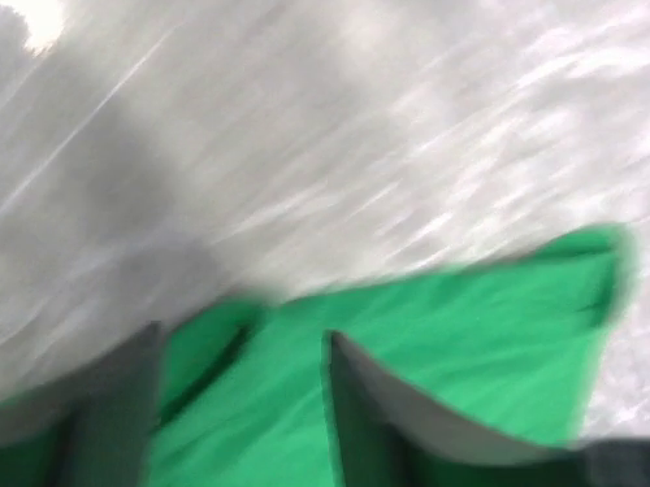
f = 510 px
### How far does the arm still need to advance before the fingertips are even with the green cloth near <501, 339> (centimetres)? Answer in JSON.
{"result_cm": 10.3}

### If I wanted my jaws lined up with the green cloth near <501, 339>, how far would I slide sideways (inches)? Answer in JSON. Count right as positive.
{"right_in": 6.4}

